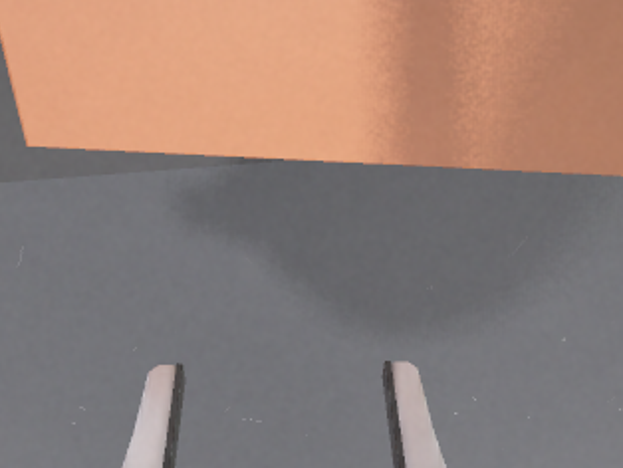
Which of the spot at pixel x=241, y=211 and the spot at pixel x=215, y=72 is at the front, depth-wise? Answer: the spot at pixel x=215, y=72
Which of the spot at pixel x=0, y=264 and the spot at pixel x=576, y=70 is at the front, depth-wise? Answer: the spot at pixel x=576, y=70
Which of the spot at pixel x=330, y=306 and the spot at pixel x=528, y=445 is at the front, depth-wise? Answer: the spot at pixel x=330, y=306
What is the depth value of the spot at pixel x=340, y=310 in m? Answer: approximately 0.251 m
